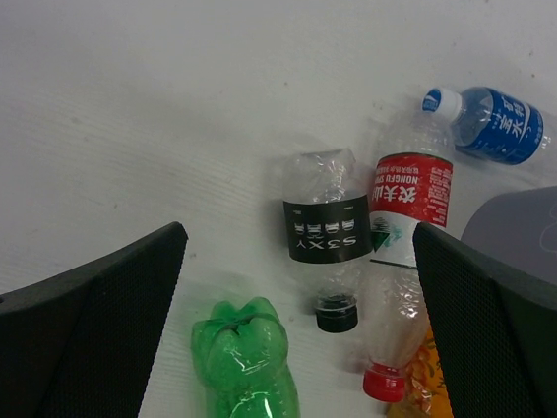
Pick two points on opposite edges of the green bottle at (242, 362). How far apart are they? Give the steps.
Real size ≈ 5.4 cm
Endpoints: (197, 371), (287, 354)
Size in the image = √((287 − 197)² + (371 − 354)²) = 92 px
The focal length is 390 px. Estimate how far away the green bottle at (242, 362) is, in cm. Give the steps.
Distance = focal length × real size / size in the image = 390 × 5.4 / 92 = 22.9 cm
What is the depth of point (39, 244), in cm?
23.5
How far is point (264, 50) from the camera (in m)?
0.309
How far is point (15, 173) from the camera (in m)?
0.232
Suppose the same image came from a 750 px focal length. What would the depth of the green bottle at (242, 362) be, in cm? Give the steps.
Distance = focal length × real size / size in the image = 750 × 5.4 / 92 = 44.0 cm
